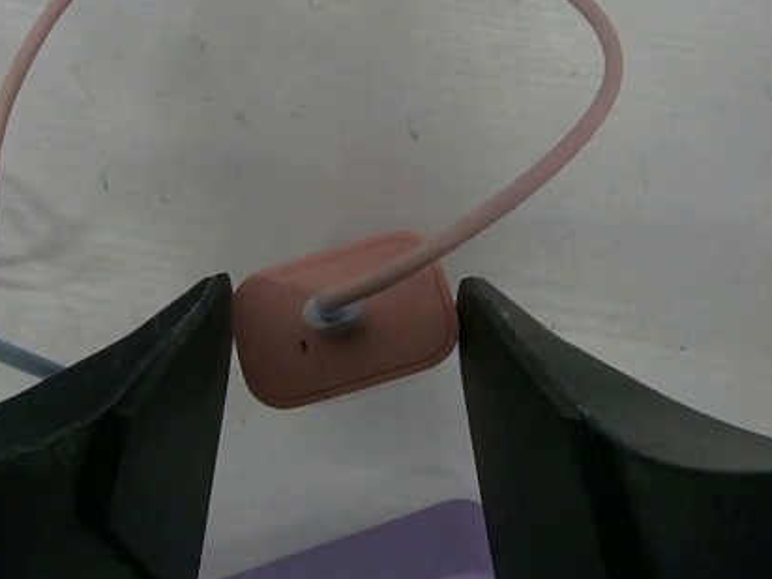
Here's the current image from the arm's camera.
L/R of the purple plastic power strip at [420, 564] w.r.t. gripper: right
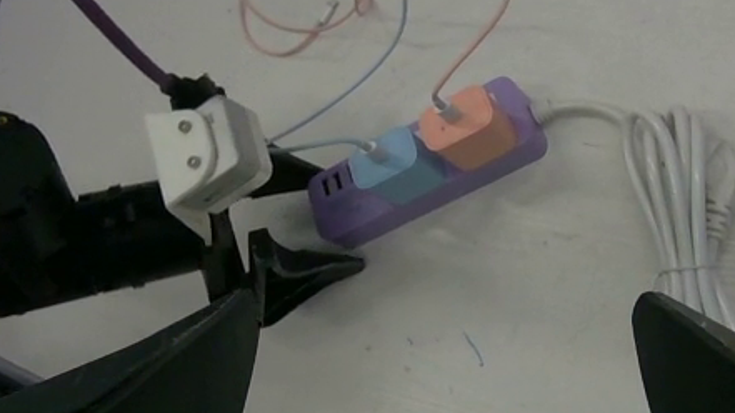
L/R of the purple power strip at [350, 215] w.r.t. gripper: left
